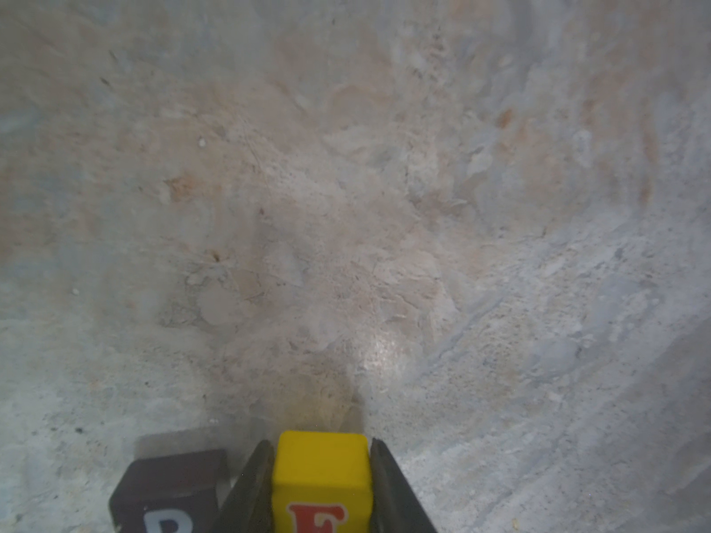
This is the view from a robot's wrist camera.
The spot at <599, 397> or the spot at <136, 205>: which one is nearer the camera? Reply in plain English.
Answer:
In this photo, of the spot at <599, 397> and the spot at <136, 205>, the one closer to the camera is the spot at <136, 205>.
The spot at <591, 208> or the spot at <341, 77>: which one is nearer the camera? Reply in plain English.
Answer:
In this photo, of the spot at <591, 208> and the spot at <341, 77>, the one closer to the camera is the spot at <341, 77>.
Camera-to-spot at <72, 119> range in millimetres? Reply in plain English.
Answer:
The range from the camera to the spot at <72, 119> is 66 mm.
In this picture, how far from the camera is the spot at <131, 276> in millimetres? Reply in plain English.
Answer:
The distance from the camera to the spot at <131, 276> is 75 mm.
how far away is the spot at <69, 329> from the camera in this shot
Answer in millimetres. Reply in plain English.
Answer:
Looking through the camera, the spot at <69, 329> is about 73 mm away.
